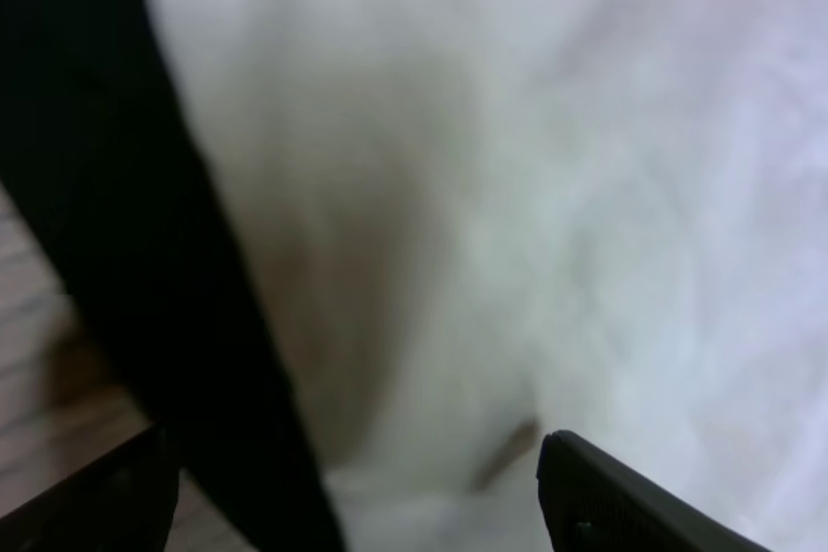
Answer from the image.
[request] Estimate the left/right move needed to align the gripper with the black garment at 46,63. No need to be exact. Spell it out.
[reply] Left: seven centimetres.
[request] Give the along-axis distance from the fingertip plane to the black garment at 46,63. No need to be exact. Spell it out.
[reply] Four centimetres.
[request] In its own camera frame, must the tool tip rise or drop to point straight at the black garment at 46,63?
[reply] Up.
